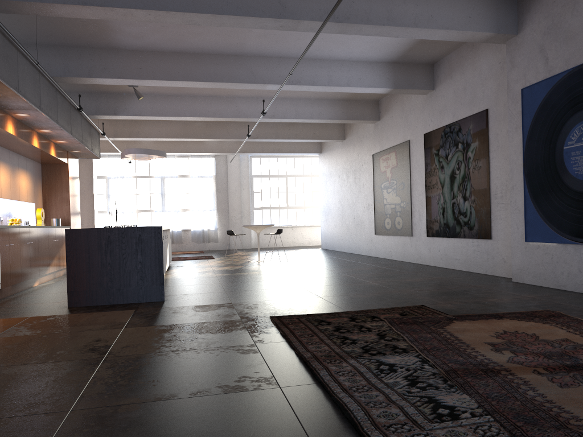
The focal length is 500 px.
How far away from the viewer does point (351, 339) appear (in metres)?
3.91

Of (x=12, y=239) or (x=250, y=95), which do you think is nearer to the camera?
(x=12, y=239)

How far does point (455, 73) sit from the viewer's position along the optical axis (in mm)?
9076

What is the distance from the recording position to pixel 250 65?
9.01 meters

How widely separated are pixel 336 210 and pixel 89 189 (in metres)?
8.05

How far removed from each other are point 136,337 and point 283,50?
6100 millimetres

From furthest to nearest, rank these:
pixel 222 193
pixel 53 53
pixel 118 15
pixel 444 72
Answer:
1. pixel 222 193
2. pixel 444 72
3. pixel 53 53
4. pixel 118 15

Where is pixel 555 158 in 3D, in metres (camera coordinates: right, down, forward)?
(3.06, -0.90, 6.37)

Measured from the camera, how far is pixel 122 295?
632cm

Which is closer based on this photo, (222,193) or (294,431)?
(294,431)

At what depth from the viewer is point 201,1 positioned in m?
5.99

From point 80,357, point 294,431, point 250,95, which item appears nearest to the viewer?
point 294,431

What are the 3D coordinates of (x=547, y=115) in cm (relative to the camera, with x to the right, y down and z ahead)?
(302, -147, 647)

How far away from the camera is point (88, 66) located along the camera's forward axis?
8.36 meters

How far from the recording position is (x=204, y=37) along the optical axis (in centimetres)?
809

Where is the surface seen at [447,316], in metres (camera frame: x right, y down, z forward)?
(1.27, 0.82, 4.73)

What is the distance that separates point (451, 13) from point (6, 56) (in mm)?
5661

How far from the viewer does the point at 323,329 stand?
170 inches

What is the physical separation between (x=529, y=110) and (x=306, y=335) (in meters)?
4.71

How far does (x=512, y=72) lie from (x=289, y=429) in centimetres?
651

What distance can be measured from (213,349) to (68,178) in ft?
29.6

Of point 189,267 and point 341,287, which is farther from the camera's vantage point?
point 189,267

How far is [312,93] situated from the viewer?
38.6 ft
